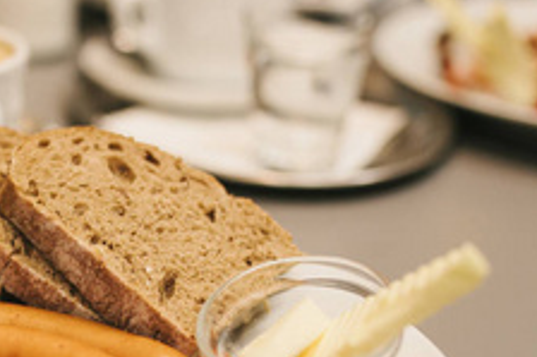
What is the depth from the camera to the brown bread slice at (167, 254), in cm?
41.6
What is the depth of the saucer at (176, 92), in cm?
67.6
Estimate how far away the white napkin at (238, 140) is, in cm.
62.6
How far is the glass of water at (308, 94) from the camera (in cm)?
58.9
